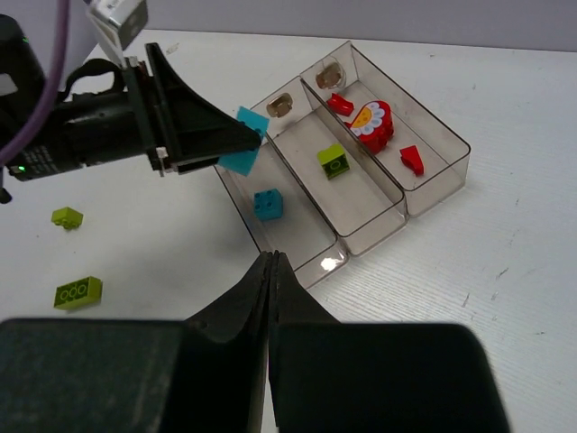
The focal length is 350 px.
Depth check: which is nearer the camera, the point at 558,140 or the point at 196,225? Closer: the point at 558,140
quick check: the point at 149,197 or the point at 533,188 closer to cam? Pretty sure it's the point at 533,188.
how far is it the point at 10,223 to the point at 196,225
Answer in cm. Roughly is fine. I get 43 centimeters.
